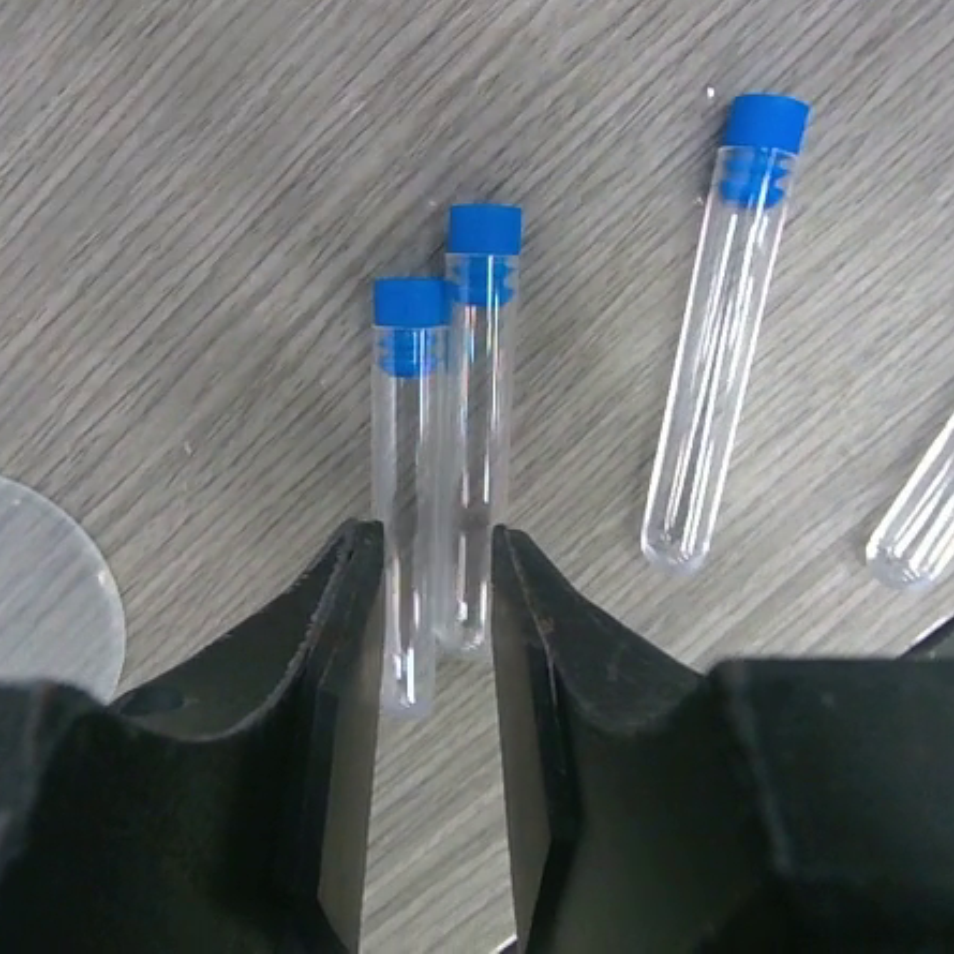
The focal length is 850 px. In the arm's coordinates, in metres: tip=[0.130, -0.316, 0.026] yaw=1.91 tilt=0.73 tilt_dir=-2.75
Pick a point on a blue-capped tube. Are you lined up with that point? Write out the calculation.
Blue-capped tube: pixel (749, 194)
Spot straight below the gripper: (437, 536)
Offset right in the image ≈ 0.053 m
Offset up in the image ≈ 0.061 m
Image right, in the arm's axes = (cos(yaw), sin(yaw)) = (cos(1.91), sin(1.91)) = (-0.333, 0.943)
Image up, in the arm's axes = (-sin(yaw), cos(yaw)) = (-0.943, -0.333)
Move = offset right · image right + offset up · image up = 0.053 · (-0.333, 0.943) + 0.061 · (-0.943, -0.333) = (-0.075, 0.030) m
New position = tip + move = (0.130, -0.316) + (-0.075, 0.030) = (0.055, -0.286) m
Length of the move = √((-0.075)² + 0.030²) = 0.081 m
Lined up (within 0.02 m)? 0.081 ≥ 0.02, so no
